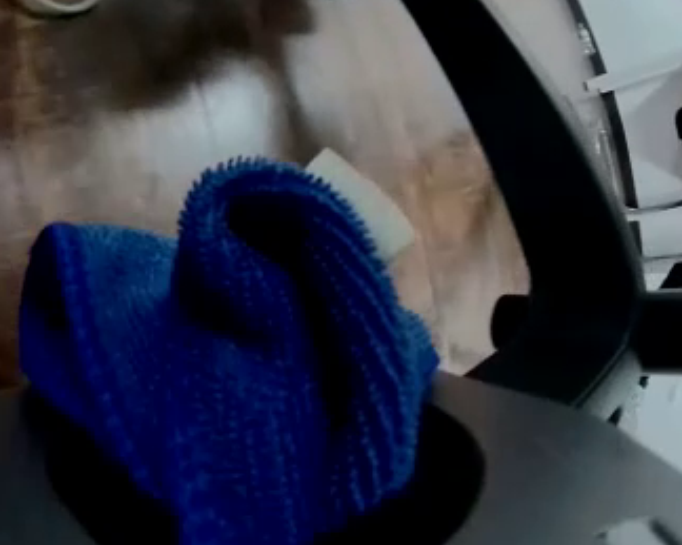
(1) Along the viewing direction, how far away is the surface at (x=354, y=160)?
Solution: 0.237 m
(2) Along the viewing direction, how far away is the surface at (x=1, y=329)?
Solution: 0.102 m
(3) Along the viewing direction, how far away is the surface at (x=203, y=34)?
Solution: 0.151 m
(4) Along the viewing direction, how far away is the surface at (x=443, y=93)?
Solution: 0.323 m
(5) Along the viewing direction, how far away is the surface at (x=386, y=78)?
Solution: 0.261 m
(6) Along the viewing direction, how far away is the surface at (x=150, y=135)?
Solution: 0.140 m
